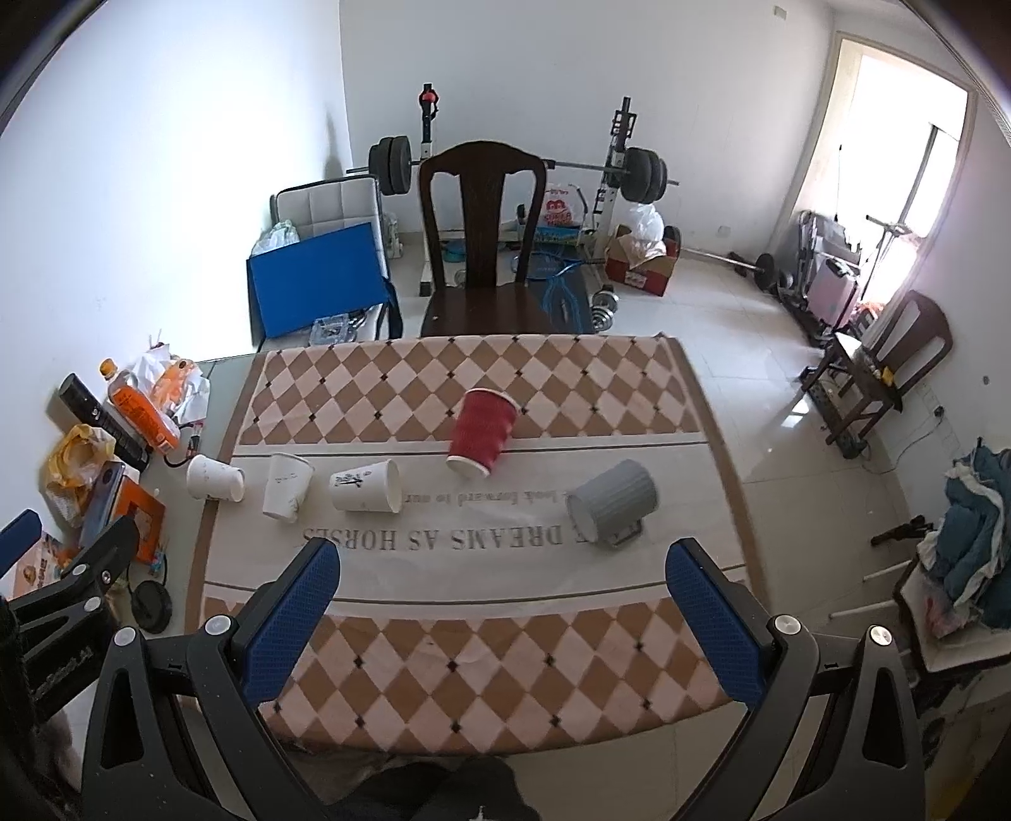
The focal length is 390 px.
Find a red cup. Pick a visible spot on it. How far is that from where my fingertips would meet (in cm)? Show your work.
Where the fingertips would meet: at (505, 537), depth ≈ 12.9 cm
Red cup: at (486, 420), depth ≈ 54.8 cm
Forward = object depth - fingertip depth = 54.8 - 12.9 = 41.9 cm
Right of the fingertips ≈ -2.3 cm
Down from the fingertips ≈ -5.0 cm
Straight-line distance = √(forward² + right² + down²) = √(41.9² + (-2.3)² + (-5.0)²) = 42.3 cm
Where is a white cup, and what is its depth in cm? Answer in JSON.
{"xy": [373, 485], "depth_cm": 48.9}
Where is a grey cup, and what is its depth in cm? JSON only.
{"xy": [608, 508], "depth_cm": 47.3}
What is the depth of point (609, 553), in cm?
51.6
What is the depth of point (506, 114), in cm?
163.0
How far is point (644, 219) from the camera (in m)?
1.80
